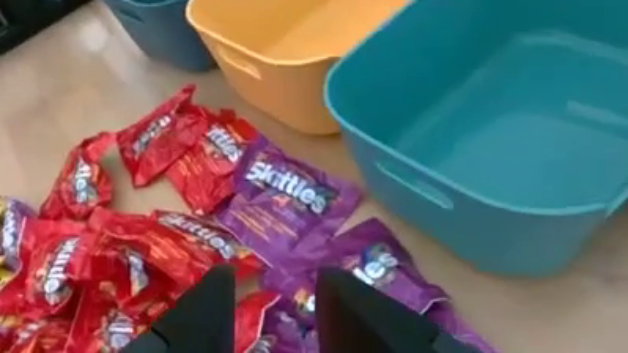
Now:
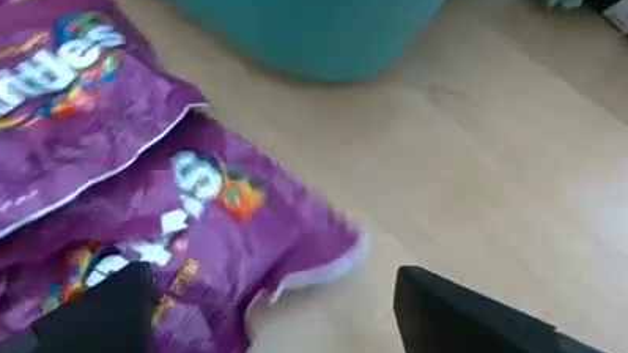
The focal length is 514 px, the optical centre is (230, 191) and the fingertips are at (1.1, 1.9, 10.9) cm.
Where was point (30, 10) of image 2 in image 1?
[349, 241]
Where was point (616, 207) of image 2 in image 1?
out of view
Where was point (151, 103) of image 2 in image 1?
[412, 298]
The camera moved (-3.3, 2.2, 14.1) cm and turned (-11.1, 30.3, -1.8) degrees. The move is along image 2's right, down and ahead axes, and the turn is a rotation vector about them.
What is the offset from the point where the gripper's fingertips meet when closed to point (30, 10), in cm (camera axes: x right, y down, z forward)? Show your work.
Match in image 1: (349, 241)
Lens distortion: small
Corrected for the turn = (349, 241) rotated by (11.1, -30.3, 1.8) degrees = (69, 138)
Disparity in y = 138 - 10 = 128 px
Pixels from centre = 138 - 191 = -53 px
Depth = (focal length * move down - pixels from centre * move ahead) / disparity = (514 * 2.2 - (-53) * 14.1) / 128 = (1130.8 - (-747.3)) / 128 = 1878.1 / 128 = 14.7 cm
Right of the camera = (x - centre x) * depth / focal length = (30 - 230) * 14.7 / 514 = -5.7 cm
Down from the camera = (y - centre y) * depth / focal length = (10 - 191) * 14.7 / 514 = -5.2 cm
From the fingertips = (right, down, depth) - fingertips = (-5.7, -5.2, 14.7) - (1.1, 1.9, 10.9) = (-6.8, -7.1, 3.8) cm
If I closed now, would that point be between the fingertips? no
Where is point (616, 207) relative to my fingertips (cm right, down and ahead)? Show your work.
Match in image 1: out of view, so can't triangulate
Depth: about 15.0 cm
Right of the camera = (x - centre x) * depth / focal length = (616 - 230) * 15.0 / 514 = 11.3 cm
Down from the camera = (y - centre y) * depth / focal length = (207 - 191) * 15.0 / 514 = 0.5 cm
From the fingertips = (right, down, depth) - fingertips = (11.3, 0.5, 15.0) - (1.1, 1.9, 10.9) = (10.2, -1.4, 4.1) cm
If I closed now, would that point be between the fingertips? no
